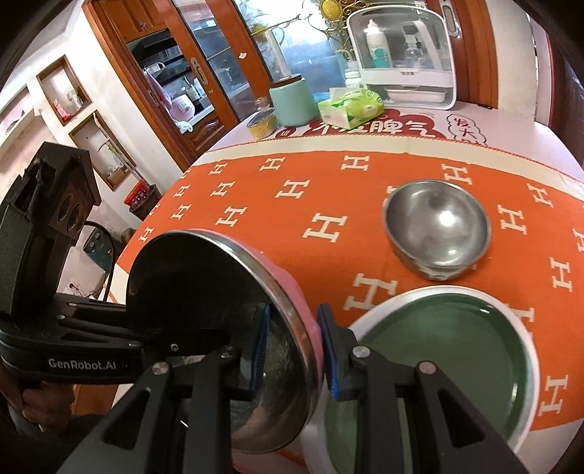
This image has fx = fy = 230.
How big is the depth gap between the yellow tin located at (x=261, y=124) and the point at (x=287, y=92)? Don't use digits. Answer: seventy millimetres
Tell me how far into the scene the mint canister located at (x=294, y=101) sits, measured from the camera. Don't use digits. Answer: four hundred sixty-nine millimetres
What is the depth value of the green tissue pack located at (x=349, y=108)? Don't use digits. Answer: three hundred ninety-four millimetres
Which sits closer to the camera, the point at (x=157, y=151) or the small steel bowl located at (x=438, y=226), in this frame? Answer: the small steel bowl located at (x=438, y=226)
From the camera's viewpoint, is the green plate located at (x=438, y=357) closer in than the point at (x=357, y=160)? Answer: yes
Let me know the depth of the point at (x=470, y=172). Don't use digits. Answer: two hundred fifty-four millimetres
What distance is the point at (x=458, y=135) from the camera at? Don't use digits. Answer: three hundred fifteen millimetres
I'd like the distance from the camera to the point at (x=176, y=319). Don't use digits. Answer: one hundred thirty-seven millimetres
